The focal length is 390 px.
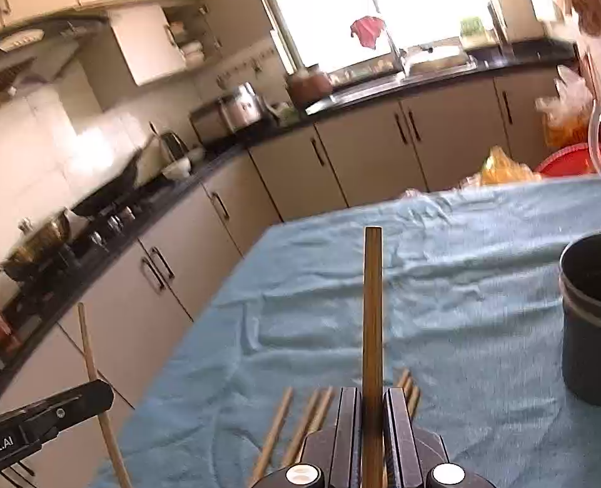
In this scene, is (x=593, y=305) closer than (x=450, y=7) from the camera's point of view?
Yes

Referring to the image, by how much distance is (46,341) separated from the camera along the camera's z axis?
0.832 m

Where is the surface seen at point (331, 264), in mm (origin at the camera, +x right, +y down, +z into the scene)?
(42, 28, 518)

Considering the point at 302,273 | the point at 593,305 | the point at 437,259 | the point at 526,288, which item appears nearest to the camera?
the point at 593,305

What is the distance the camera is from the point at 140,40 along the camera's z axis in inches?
59.95

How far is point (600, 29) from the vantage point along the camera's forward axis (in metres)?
0.645

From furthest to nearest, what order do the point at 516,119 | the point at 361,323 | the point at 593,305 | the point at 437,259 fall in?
the point at 516,119
the point at 437,259
the point at 361,323
the point at 593,305

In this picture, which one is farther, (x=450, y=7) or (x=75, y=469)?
(x=450, y=7)

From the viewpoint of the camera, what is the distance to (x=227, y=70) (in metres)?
2.118

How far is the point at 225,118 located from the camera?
165.6 cm

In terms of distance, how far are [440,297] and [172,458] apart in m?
0.321

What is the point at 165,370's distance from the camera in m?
0.467

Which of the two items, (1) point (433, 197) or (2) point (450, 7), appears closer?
(1) point (433, 197)

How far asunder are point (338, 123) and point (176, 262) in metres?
0.820

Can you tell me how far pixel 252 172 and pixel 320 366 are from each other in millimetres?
1483

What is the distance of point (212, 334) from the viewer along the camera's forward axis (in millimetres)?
495

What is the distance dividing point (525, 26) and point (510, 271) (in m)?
1.668

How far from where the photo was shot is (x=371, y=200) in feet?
5.402

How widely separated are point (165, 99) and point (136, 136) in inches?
13.14

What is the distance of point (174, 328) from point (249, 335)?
0.869m

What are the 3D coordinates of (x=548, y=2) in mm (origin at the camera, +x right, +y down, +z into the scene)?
(866, -979, 1023)

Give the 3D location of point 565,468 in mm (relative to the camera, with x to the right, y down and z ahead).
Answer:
(164, 139, 168)

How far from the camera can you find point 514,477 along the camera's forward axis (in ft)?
0.599
